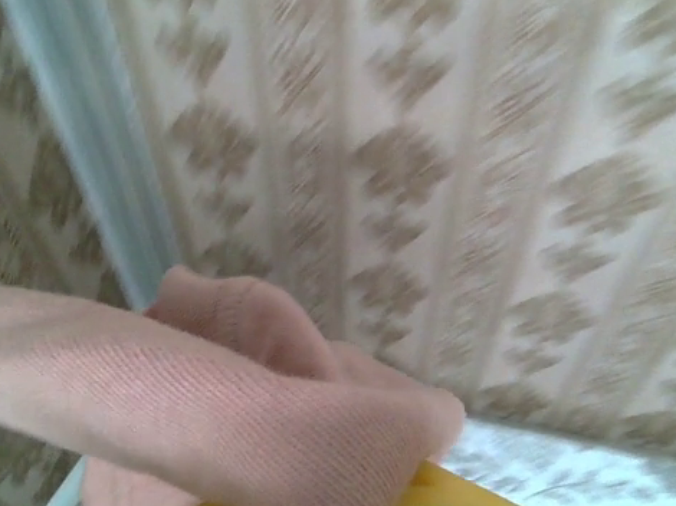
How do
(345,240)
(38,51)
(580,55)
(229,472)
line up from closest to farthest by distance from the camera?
(229,472)
(580,55)
(38,51)
(345,240)

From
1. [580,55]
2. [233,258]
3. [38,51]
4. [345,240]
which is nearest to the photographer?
[580,55]

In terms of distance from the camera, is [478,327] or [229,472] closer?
[229,472]

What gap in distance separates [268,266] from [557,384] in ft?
0.988

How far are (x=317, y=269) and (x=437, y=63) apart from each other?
219mm

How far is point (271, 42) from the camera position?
359 mm

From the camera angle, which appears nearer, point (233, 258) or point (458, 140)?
point (458, 140)

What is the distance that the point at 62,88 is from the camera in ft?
1.230

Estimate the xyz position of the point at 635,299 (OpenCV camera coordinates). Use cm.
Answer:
(23.5, 3.7, 43.7)

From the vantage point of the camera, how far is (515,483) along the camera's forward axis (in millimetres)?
536

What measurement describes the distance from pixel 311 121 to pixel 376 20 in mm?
85

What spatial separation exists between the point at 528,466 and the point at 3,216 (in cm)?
50.5

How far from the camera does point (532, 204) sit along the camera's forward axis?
0.398m

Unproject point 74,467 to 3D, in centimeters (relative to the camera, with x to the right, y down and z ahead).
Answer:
(-21.6, 17.6, 45.1)

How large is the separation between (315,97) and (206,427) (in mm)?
333

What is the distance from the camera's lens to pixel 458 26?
1.067 feet

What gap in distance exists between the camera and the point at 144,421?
0.075m

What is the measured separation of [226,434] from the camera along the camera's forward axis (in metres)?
0.071

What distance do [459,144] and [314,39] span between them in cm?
11.6

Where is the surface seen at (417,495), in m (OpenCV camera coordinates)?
(0.011, 0.032, 0.073)

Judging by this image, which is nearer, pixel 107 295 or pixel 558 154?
pixel 558 154

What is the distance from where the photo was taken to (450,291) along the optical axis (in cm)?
48.1

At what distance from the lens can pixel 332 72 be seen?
36.4cm
